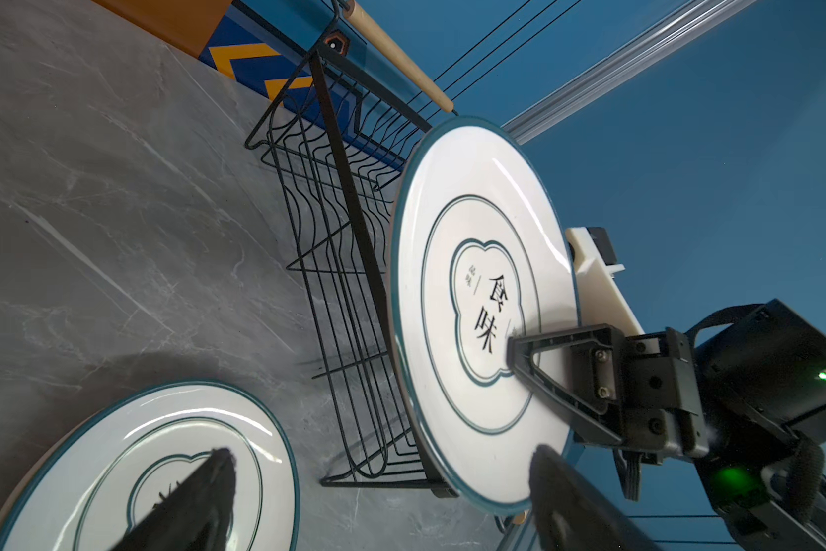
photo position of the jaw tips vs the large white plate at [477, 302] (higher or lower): Lower.
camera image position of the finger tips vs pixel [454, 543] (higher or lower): Higher.
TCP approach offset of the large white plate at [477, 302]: 9.5 centimeters.
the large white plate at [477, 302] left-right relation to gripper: Right.
